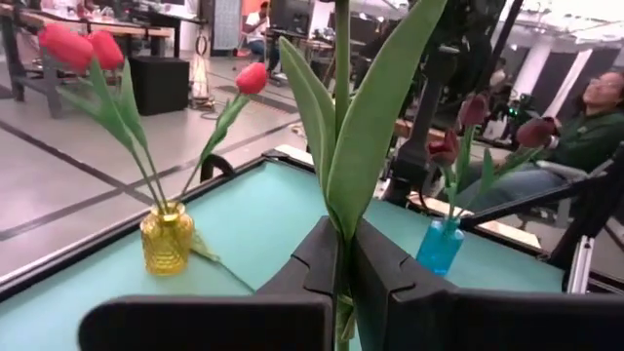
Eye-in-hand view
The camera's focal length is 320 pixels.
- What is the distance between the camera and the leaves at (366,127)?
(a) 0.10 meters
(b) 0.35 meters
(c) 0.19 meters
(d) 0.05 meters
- a
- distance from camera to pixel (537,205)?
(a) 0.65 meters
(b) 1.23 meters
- a
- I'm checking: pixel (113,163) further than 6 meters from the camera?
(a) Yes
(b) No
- b
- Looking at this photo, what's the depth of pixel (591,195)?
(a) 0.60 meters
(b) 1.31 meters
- a
